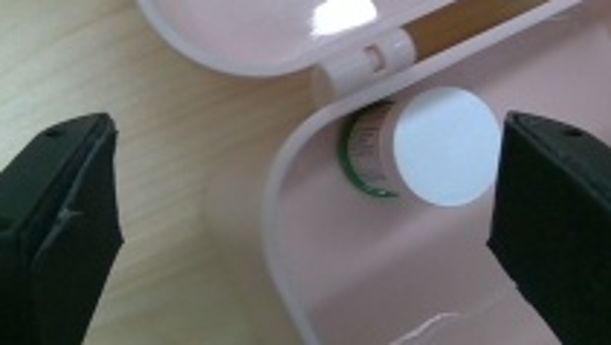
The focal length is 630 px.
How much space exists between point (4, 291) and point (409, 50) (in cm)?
9.0

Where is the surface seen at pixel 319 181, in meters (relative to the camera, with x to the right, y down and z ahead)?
(0.005, 0.003, 0.255)

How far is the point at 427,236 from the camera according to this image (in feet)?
0.884

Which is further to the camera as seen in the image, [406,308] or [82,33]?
[406,308]

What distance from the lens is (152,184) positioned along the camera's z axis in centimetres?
24.0

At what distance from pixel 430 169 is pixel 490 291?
0.093m

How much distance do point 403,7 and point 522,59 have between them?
0.527 ft

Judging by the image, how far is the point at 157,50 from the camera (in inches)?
9.52

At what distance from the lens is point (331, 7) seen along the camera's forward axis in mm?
145

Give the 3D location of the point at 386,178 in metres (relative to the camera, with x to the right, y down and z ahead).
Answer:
(0.028, 0.002, 0.228)

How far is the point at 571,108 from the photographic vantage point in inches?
11.57

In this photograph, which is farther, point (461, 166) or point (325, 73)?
point (461, 166)

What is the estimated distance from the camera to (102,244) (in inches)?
3.51

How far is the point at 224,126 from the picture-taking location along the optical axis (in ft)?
0.818

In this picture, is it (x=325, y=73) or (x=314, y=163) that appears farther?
(x=314, y=163)

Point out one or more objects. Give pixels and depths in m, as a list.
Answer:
- bottle [421, 149]: 0.210 m

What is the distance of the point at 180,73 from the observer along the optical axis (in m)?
0.245

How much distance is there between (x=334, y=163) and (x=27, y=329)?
7.65 inches
